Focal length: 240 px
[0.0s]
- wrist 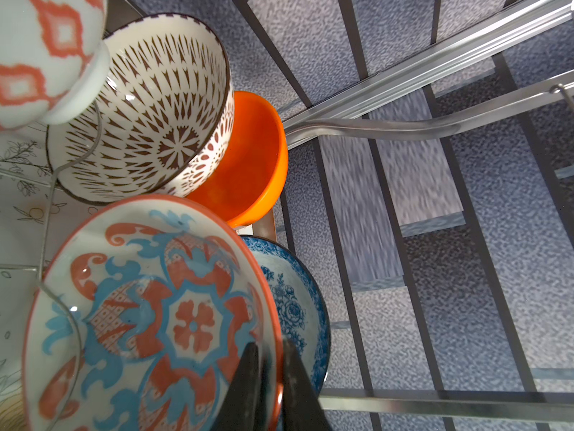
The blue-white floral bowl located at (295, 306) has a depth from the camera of 18.4cm.
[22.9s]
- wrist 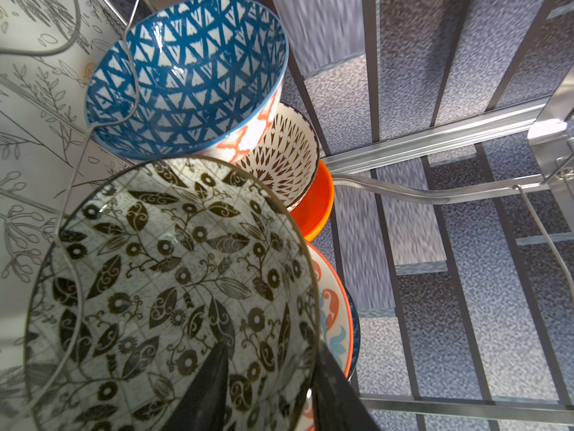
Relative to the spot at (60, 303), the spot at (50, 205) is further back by 3.4cm.
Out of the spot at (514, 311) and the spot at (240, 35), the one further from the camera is the spot at (514, 311).
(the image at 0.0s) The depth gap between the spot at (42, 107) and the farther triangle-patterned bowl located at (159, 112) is 9.4cm.
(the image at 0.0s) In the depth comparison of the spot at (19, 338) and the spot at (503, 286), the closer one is the spot at (19, 338).
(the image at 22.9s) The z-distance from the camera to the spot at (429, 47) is 31.8cm.
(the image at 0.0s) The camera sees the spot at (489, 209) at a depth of 34.3cm.
